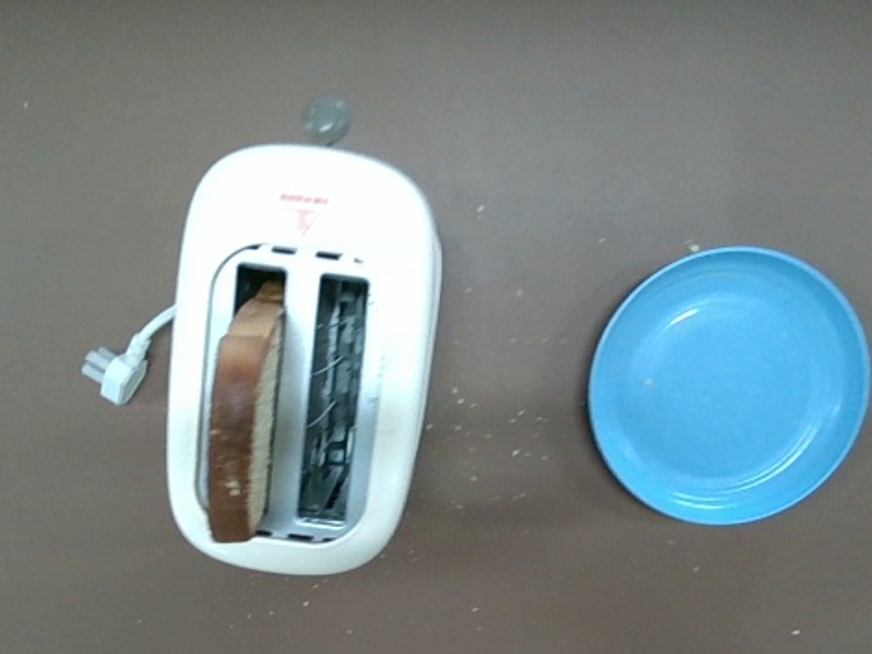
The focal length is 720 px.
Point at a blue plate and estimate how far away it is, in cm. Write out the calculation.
Location: (730, 377)
Edges: (590, 386), (869, 386)
Span in pixels = 869 − 590 = 279 px
Physical span ≈ 19.7 cm
Distance from the camera = focal length × physical span / span in pixels = 720 × 19.7 / 279 = 50.8 cm
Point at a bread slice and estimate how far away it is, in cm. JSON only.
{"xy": [250, 350], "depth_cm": 29.9}
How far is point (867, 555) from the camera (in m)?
0.55
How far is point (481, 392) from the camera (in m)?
0.53
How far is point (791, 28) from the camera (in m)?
0.48
